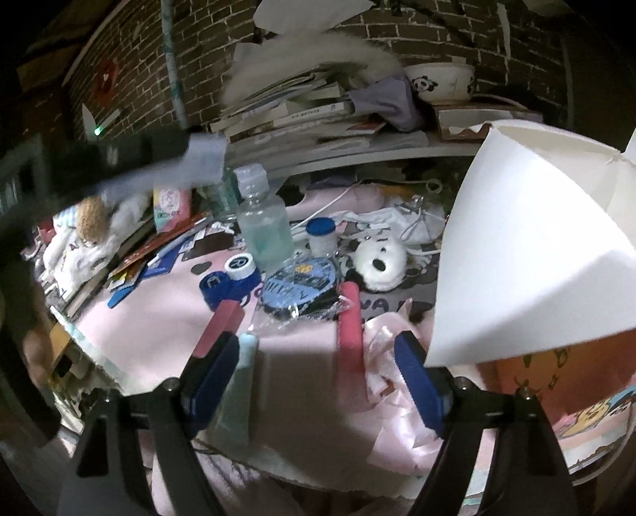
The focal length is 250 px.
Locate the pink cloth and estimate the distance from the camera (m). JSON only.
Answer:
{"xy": [302, 389], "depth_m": 0.145}

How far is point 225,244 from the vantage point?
0.307 m

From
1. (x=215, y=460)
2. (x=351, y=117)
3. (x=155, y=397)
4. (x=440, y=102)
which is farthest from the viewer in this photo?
(x=351, y=117)

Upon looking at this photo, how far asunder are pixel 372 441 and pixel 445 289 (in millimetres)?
95

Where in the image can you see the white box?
(529, 254)

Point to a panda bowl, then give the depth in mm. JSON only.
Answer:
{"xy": [441, 83], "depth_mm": 223}

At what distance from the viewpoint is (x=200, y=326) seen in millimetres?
202

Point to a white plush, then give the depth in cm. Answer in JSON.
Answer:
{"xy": [380, 260], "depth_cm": 19.5}

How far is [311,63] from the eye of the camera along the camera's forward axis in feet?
1.092

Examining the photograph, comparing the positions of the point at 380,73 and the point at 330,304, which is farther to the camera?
the point at 380,73

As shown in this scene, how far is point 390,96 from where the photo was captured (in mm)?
275

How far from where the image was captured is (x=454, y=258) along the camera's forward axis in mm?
97

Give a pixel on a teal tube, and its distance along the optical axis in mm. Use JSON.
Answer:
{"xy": [243, 389], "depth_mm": 141}

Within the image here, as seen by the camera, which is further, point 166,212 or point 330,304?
point 166,212

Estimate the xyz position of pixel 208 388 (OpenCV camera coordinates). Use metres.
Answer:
(-0.040, 0.044, 0.075)

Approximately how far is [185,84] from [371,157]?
0.755 metres

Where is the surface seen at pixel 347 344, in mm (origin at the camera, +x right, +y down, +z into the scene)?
(19, 49, 152)

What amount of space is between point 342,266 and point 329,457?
0.565 feet

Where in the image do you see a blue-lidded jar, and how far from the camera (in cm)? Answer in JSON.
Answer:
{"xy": [321, 234], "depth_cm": 22.8}

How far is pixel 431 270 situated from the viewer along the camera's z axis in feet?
0.701

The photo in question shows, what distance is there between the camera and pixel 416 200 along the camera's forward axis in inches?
11.34

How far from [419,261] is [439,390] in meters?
0.176

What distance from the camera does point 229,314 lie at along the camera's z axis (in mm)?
184
